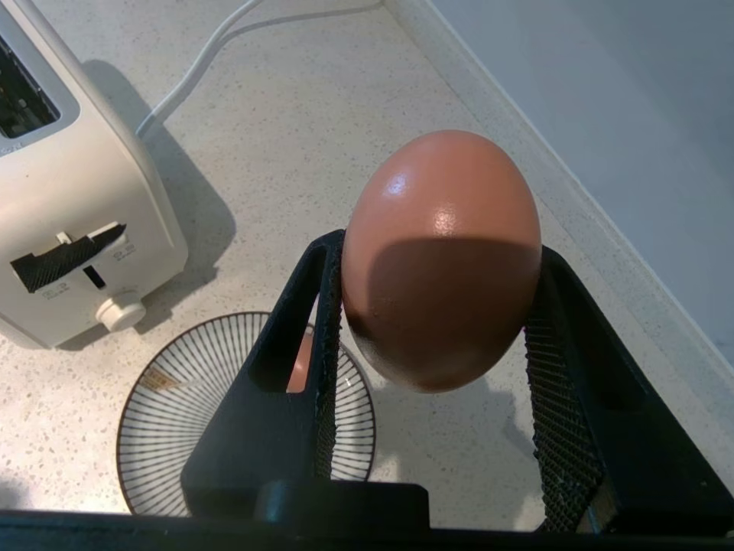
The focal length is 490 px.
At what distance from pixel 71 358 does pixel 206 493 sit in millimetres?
360

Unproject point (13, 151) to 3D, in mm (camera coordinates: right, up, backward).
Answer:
(-179, 63, -257)

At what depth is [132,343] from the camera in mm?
380

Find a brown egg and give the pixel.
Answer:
[441, 256]

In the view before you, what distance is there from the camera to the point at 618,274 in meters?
0.480

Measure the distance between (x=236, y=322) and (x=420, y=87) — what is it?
321mm

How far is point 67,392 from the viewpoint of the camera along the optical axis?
1.180 ft

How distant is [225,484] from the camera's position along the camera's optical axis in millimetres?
67

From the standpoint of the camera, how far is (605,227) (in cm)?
47.9

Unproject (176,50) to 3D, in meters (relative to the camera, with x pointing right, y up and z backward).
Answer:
(-0.186, 0.221, -0.492)

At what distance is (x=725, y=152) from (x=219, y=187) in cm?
41.8

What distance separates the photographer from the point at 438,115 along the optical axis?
1.714ft

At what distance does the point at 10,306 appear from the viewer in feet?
0.901

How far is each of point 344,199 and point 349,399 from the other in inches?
7.35

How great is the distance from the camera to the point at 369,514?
5.8 cm

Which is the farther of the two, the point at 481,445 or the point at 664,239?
the point at 664,239

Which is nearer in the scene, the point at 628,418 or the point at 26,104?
the point at 628,418

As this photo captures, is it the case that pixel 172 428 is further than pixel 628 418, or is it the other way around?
pixel 172 428
